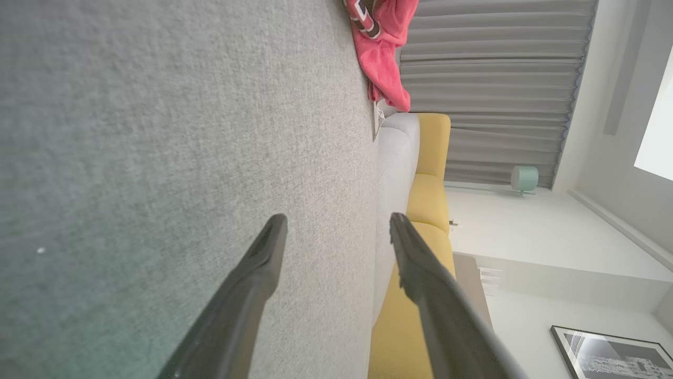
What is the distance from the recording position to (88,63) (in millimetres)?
60

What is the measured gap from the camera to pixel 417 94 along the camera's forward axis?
3401 mm

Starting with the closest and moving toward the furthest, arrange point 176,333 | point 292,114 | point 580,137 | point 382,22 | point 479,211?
point 176,333 < point 292,114 < point 382,22 < point 479,211 < point 580,137

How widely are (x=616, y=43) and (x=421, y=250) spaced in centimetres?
424.5

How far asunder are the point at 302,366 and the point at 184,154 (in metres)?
0.171

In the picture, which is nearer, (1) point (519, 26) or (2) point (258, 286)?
(2) point (258, 286)

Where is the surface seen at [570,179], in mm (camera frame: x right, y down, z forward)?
(2989, -270, 3184)

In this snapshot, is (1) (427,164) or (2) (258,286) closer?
(2) (258,286)

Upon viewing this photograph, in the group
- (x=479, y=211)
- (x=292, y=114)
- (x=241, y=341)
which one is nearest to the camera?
(x=241, y=341)

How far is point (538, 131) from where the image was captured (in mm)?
3142

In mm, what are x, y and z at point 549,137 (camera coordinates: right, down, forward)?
(2665, -792, 3128)

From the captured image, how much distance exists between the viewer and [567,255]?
6.204ft

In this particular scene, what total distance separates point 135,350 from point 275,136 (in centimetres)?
9.9

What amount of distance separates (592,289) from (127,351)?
8.478 feet

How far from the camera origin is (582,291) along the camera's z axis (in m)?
1.765

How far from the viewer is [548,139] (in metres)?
3.143

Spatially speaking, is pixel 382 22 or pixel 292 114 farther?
pixel 382 22

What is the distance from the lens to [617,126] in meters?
2.596

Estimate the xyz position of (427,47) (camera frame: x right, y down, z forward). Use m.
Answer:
(1.141, -1.933, 3.195)

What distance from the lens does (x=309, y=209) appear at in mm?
167

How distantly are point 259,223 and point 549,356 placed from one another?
202.5 centimetres

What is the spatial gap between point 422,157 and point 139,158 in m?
2.921

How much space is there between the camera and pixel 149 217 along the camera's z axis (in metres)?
0.079
